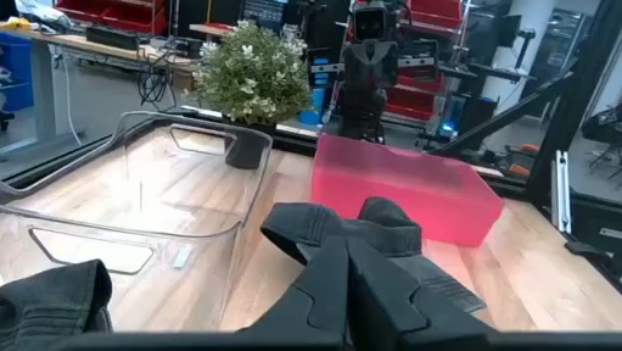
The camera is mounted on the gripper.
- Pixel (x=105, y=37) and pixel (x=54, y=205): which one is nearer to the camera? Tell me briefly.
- That's pixel (x=54, y=205).
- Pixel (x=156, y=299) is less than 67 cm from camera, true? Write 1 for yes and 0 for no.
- 1
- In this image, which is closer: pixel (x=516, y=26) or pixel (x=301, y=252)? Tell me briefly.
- The closer one is pixel (x=301, y=252).
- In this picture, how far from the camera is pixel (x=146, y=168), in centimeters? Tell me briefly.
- It's roughly 58.3 cm from the lens.
